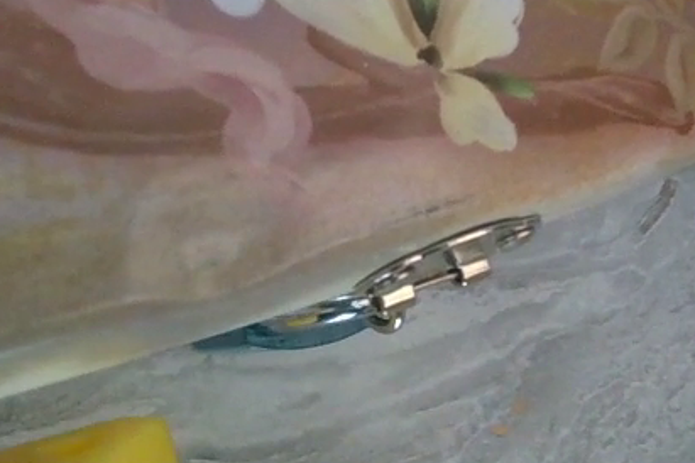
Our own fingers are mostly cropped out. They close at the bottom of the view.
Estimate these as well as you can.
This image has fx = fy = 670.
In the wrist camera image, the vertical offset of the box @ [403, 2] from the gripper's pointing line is 6 cm up.
